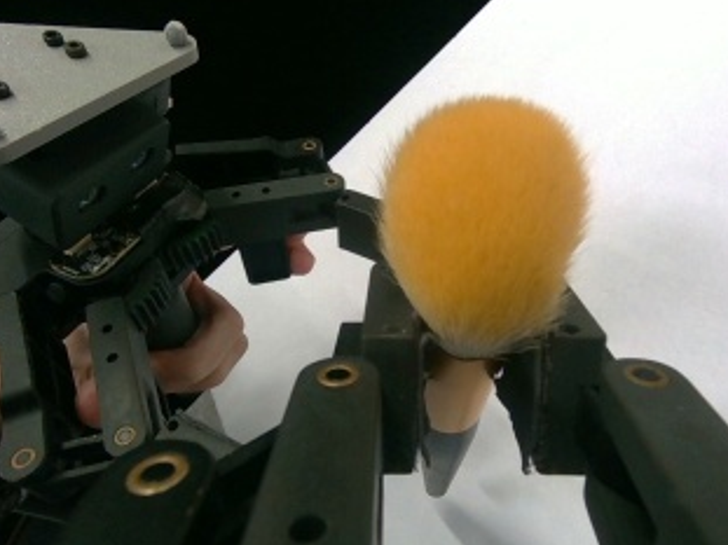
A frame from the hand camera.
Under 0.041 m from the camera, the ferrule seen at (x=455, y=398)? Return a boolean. False
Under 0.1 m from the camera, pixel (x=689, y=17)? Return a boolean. False
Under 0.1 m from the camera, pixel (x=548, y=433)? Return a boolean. True
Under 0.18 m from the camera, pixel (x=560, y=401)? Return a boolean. True
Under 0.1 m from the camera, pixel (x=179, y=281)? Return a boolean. False
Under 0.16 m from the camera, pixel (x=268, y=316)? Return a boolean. False
